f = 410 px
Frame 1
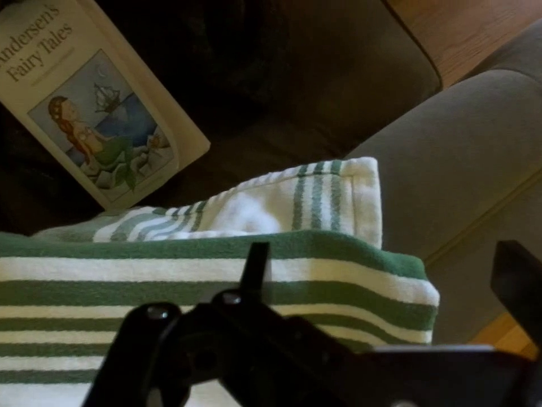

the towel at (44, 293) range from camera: 208 mm
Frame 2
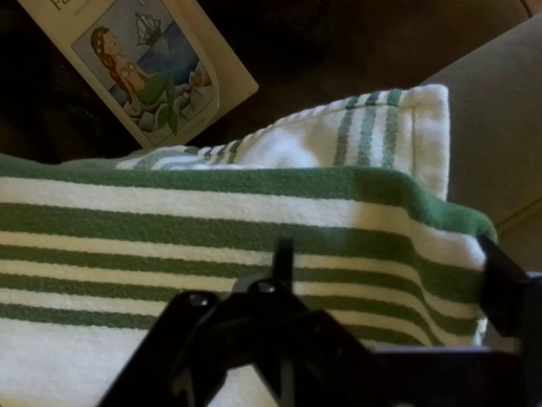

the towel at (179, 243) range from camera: 173 mm
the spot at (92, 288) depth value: 174 mm
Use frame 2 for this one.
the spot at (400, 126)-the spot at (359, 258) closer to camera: the spot at (359, 258)
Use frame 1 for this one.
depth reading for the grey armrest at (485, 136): 274 mm
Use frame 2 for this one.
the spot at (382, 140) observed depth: 196 mm
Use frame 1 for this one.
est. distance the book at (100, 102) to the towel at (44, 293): 238 mm
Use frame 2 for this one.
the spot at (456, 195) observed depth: 198 mm
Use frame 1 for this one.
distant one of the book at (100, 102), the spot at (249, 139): the spot at (249, 139)
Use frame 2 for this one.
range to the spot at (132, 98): 395 mm
